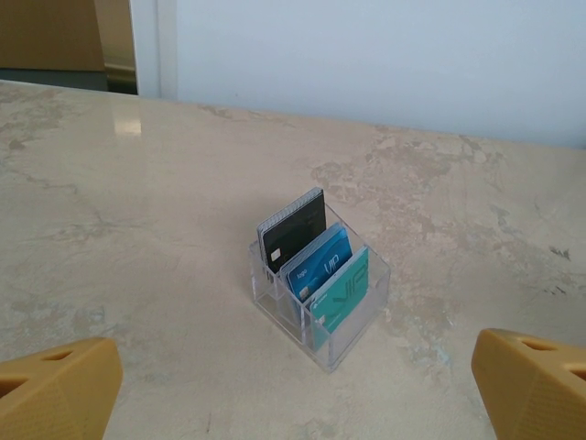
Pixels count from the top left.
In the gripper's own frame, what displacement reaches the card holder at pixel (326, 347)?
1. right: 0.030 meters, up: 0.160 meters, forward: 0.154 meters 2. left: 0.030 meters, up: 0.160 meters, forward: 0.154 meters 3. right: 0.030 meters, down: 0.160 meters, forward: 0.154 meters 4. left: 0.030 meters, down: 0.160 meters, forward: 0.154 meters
3. right: 0.030 meters, down: 0.160 meters, forward: 0.154 meters

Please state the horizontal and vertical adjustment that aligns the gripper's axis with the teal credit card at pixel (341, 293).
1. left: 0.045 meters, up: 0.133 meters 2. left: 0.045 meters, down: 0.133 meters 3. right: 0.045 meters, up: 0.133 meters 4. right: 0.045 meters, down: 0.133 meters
4. right: 0.045 meters, down: 0.133 meters

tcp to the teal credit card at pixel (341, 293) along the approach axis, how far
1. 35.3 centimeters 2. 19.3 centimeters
2. 19.3 centimeters

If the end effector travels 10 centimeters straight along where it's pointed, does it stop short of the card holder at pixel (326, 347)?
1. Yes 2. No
1. Yes

